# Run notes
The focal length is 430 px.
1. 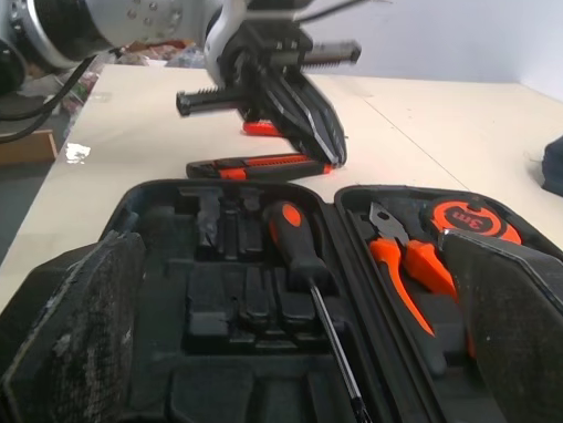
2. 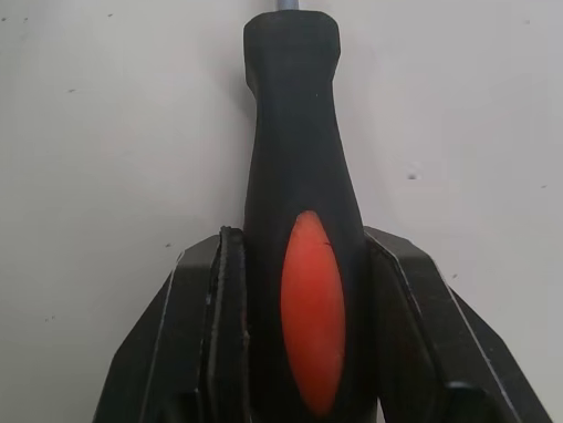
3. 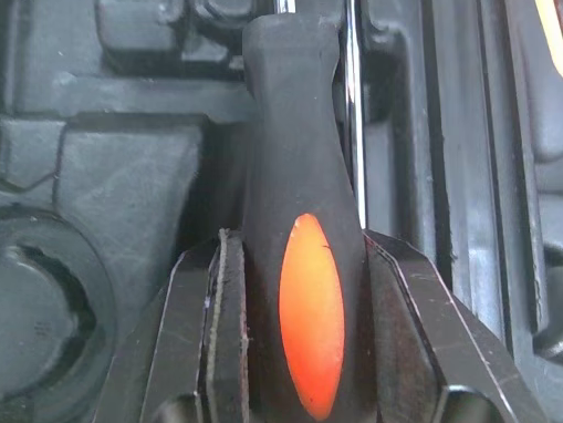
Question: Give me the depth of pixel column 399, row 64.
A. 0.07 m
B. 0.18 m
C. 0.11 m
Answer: C.

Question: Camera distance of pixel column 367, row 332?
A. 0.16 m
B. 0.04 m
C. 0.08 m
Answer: C.

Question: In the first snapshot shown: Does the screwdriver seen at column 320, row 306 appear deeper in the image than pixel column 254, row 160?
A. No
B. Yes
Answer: A.

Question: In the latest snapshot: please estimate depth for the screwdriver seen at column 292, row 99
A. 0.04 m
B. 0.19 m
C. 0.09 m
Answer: C.

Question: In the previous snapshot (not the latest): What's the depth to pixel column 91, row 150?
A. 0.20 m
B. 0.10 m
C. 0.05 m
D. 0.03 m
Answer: B.

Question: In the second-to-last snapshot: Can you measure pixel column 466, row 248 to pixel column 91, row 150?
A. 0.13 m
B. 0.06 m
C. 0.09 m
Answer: C.

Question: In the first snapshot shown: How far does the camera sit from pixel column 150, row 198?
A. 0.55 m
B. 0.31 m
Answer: B.

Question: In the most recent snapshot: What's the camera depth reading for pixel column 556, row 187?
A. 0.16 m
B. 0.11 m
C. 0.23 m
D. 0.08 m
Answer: B.

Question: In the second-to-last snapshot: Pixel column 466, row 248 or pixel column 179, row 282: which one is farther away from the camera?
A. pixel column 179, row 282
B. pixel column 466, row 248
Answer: B.

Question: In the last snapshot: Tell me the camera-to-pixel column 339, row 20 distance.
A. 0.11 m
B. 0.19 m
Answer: A.

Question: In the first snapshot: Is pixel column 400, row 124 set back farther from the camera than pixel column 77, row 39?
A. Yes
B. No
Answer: A.

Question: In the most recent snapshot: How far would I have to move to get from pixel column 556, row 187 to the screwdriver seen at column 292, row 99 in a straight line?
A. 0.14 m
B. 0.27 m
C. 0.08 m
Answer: C.

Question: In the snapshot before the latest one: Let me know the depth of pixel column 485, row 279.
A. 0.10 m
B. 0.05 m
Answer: A.

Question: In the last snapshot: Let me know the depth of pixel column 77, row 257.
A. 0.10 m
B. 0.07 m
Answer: A.

